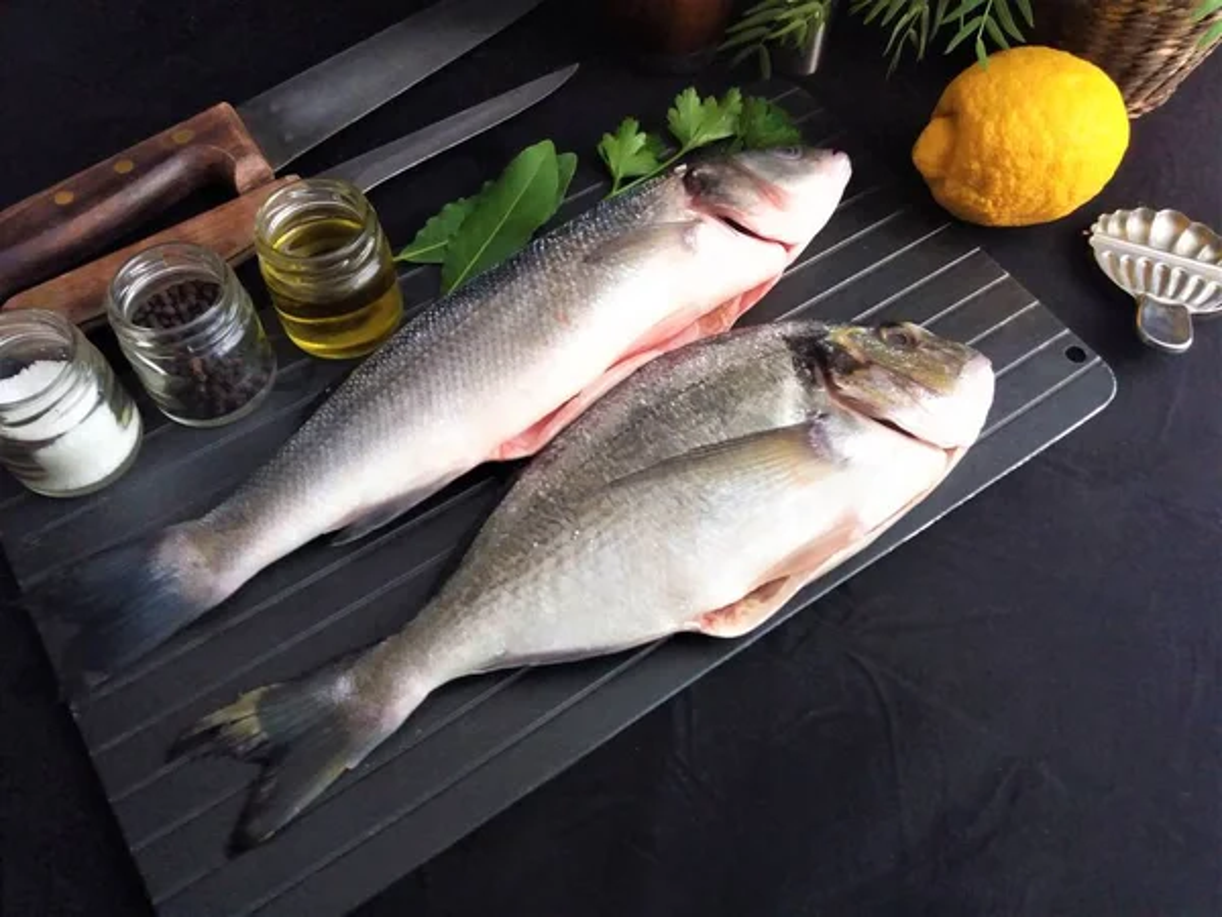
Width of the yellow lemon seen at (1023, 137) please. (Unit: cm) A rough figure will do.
approx. 6 centimeters
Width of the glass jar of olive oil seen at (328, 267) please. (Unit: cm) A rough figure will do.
approx. 5 centimeters
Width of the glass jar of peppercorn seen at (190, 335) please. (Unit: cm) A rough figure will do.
approx. 5 centimeters
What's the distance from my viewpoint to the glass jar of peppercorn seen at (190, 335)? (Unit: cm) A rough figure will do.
approx. 58 centimeters
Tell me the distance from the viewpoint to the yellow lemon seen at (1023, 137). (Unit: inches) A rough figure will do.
approx. 24 inches
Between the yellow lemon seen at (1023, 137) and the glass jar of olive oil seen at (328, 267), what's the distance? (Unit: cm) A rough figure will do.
approx. 25 centimeters
